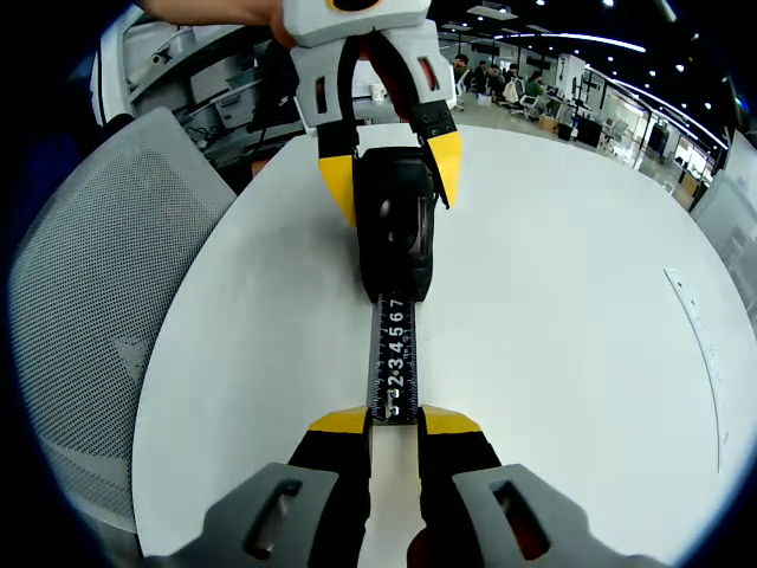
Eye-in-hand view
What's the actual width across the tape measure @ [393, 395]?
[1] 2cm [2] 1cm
[1] 2cm
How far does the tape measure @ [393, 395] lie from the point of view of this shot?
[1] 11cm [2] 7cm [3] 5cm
[1] 11cm
